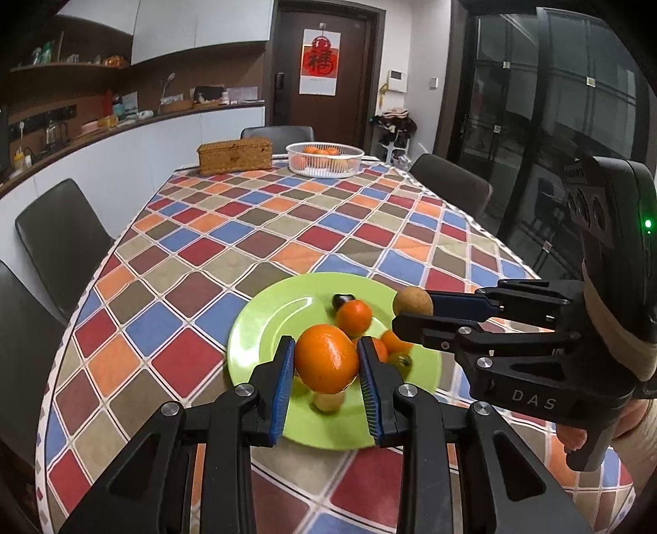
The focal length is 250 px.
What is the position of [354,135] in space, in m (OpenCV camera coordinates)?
(0.279, -1.388, 2.153)

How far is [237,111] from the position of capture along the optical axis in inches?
55.09

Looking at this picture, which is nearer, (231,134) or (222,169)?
(222,169)

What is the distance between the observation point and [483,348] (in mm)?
98

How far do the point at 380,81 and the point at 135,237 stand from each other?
7.417 feet

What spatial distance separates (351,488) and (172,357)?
22.3 centimetres

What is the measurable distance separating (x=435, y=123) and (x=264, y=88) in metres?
1.36

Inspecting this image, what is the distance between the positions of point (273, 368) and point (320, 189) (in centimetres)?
61.5

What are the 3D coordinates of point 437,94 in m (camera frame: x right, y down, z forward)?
(0.856, -1.419, 1.417)

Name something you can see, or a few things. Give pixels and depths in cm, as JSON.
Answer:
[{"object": "checkered tablecloth", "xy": [246, 230], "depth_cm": 45.0}, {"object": "round orange tangerine", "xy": [327, 358], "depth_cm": 10.6}, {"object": "glossy green plate", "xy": [263, 329], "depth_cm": 26.2}]

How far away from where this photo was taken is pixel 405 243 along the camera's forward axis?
45.4 cm

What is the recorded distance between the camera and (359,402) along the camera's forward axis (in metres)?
0.21

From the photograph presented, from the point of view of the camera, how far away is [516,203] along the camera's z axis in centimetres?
113.0

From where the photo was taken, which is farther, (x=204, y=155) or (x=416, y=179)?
(x=416, y=179)

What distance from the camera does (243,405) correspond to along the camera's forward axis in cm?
7.2

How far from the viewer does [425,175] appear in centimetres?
78.4

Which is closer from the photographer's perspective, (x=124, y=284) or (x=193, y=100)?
(x=124, y=284)

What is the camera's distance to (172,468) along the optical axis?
0.146 feet
